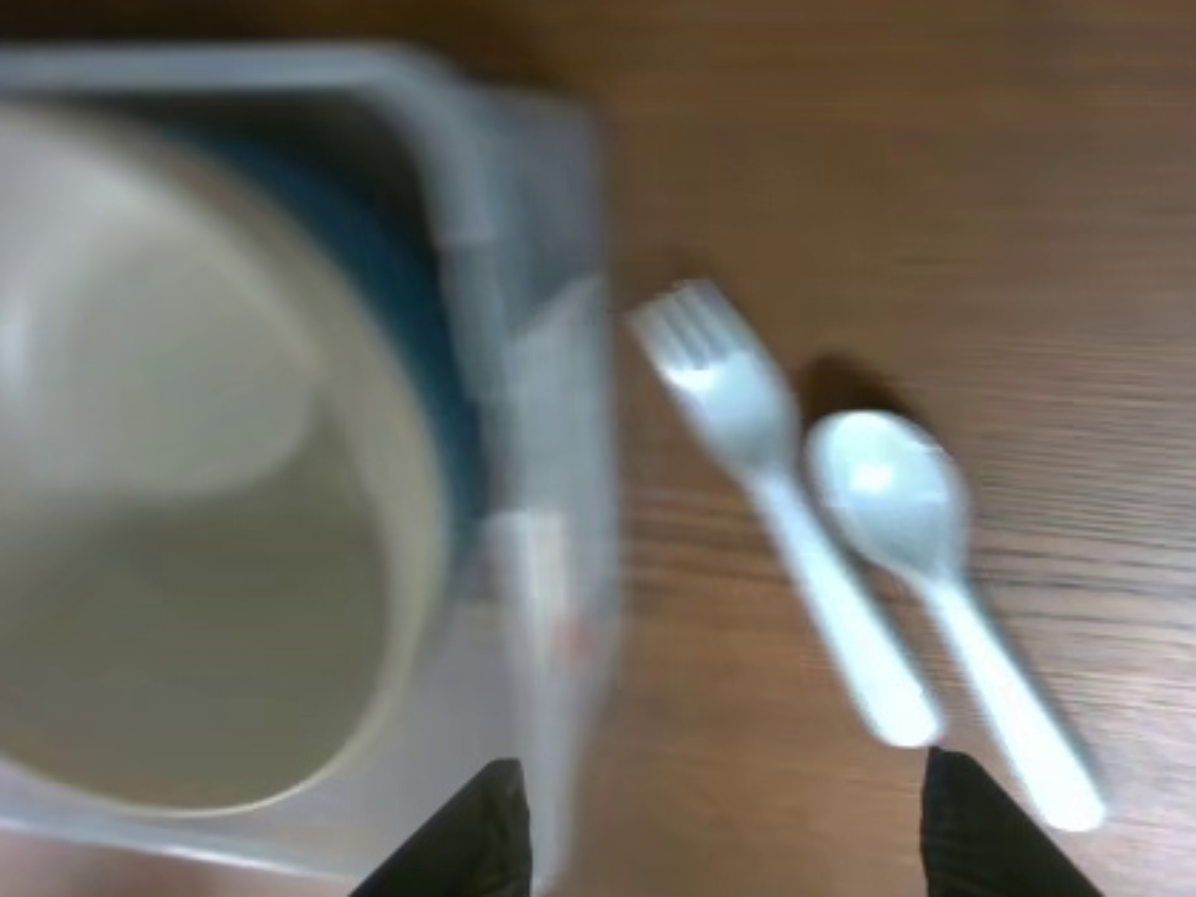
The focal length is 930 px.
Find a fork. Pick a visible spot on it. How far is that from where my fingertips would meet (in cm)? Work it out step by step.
Where the fingertips would meet: at (699, 808), depth ~ 9.5 cm
Fork: at (719, 371), depth ~ 25.3 cm
Ahead = object depth - fingertip depth = 25.3 - 9.5 = 15.8 cm
Right of the fingertips ~ 0.5 cm
Down from the fingertips ~ -6.2 cm
Distance = sqrt(ahead**2 + right**2 + down**2) = sqrt(15.8**2 + 0.5**2 + (-6.2)**2) = 17.0 cm
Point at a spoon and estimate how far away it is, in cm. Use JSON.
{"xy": [884, 471], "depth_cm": 25.0}
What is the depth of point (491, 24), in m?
0.233
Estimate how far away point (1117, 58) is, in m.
0.209
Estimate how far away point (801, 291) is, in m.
0.245
